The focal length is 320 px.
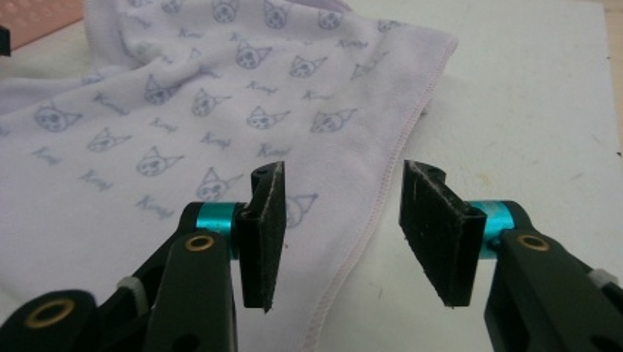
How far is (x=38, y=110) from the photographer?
0.774 feet

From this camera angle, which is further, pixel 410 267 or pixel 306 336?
pixel 410 267

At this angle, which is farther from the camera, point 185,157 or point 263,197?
point 185,157

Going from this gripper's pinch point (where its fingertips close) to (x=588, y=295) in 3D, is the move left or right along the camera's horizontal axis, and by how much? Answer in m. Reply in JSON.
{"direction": "right", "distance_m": 0.037}

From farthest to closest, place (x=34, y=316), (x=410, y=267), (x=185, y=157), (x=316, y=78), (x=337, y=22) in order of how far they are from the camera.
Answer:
1. (x=337, y=22)
2. (x=316, y=78)
3. (x=185, y=157)
4. (x=410, y=267)
5. (x=34, y=316)

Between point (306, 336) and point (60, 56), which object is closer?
point (306, 336)

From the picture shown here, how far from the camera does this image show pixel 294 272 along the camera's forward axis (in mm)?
148

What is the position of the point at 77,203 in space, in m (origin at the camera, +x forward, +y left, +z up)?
(0.196, 0.145, -0.017)

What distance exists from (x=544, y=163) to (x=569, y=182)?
0.056 feet

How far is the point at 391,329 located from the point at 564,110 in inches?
8.10

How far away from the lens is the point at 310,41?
0.883 feet

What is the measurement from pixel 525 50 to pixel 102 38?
0.38m

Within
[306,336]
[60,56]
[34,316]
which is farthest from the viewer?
[60,56]

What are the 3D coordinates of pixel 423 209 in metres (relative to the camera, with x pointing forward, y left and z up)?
(0.086, -0.030, -0.009)

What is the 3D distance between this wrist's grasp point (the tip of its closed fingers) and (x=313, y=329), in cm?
5.5

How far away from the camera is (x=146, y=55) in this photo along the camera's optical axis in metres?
0.27

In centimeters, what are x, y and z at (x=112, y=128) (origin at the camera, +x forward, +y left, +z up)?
(23.6, 14.8, 3.5)

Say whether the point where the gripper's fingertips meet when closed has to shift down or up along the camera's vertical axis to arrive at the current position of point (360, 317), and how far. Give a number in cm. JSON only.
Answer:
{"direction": "down", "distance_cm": 5.8}

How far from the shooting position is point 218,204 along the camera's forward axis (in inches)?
3.22

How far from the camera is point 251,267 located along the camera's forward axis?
0.246 feet

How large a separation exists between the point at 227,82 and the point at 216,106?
0.03 metres

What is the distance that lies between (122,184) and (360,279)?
0.16m

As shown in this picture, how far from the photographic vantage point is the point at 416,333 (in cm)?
13.8

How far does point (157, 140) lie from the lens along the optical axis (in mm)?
227

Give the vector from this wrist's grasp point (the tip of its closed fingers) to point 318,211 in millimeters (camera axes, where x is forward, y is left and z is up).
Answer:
(55, 5, -13)

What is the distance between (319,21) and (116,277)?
9.42 inches

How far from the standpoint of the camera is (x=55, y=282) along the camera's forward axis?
16.3 centimetres
